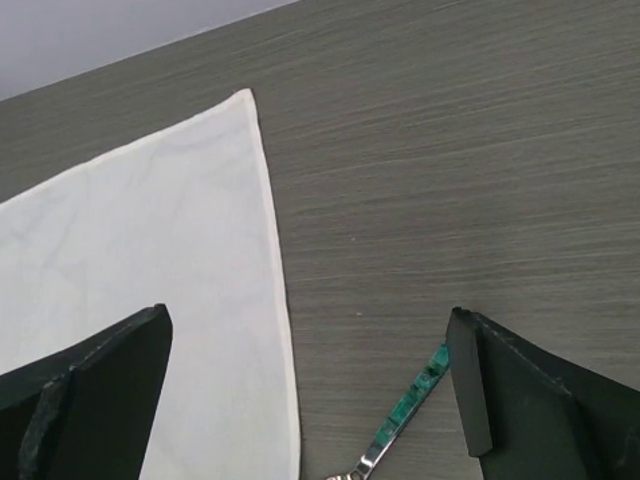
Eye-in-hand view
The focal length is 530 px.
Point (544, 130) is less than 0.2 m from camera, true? No.
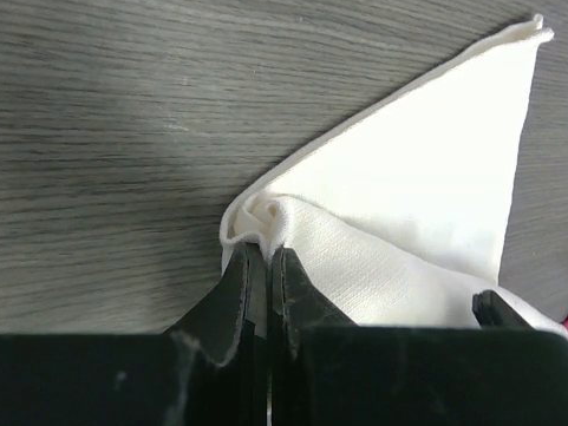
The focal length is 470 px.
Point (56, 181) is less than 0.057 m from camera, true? No.
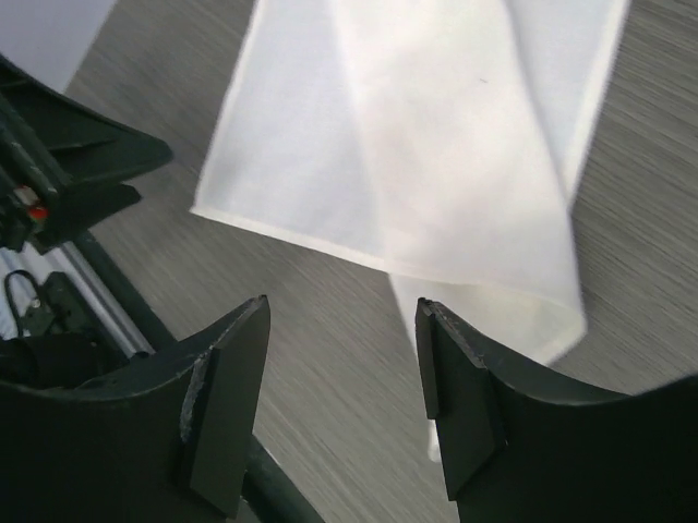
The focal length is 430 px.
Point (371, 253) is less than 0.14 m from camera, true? No.
